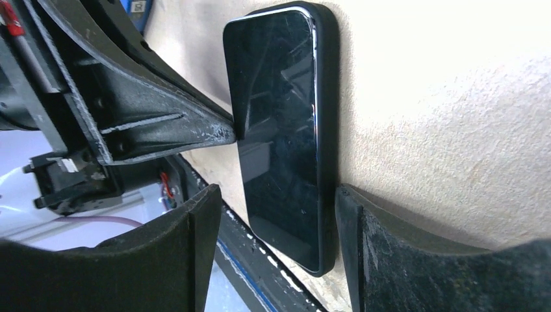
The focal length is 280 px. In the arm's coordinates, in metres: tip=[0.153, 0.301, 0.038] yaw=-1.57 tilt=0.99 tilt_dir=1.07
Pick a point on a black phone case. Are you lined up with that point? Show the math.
Black phone case: pixel (324, 22)
Spot straight below the gripper: (295, 182)
Error right in the picture: about 0.008 m
Error up in the picture: about 0.080 m
Picture right, in the arm's axes = (cos(yaw), sin(yaw)) = (cos(-1.57), sin(-1.57)) = (0.001, -1.000)
Picture up, in the arm's axes = (-sin(yaw), cos(yaw)) = (1.000, 0.001)
Move = error right * picture right + error up * picture up = 0.008 * (0.001, -1.000) + 0.080 * (1.000, 0.001) = (0.080, -0.008) m
Target = tip + move = (0.153, 0.301) + (0.080, -0.008) = (0.233, 0.293) m
Length of the move = sqrt(0.080^2 + (-0.008)^2) = 0.080 m
Lined up (within 0.02 m)? 0.080 >= 0.02, so no
